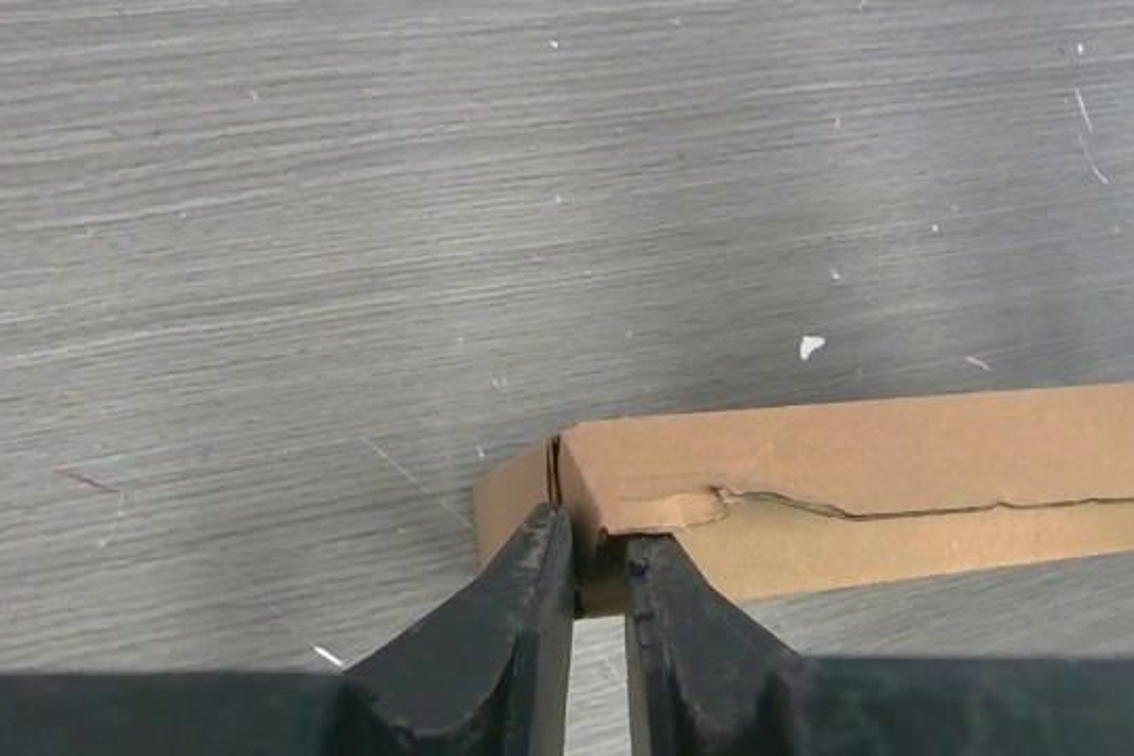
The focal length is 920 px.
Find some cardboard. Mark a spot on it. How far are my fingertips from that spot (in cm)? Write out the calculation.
Where the fingertips would meet: at (592, 537), depth ≈ 14.9 cm
Cardboard: at (816, 497), depth ≈ 15.6 cm
Forward = object depth - fingertip depth = 15.6 - 14.9 = 0.7 cm
Right of the fingertips ≈ 3.8 cm
Down from the fingertips ≈ -0.6 cm
Total distance = sqrt(forward^2 + right^2 + down^2) = sqrt(0.7^2 + 3.8^2 + (-0.6)^2) = 3.9 cm
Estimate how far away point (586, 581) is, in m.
0.148
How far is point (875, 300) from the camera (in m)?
0.317
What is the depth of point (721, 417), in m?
0.165
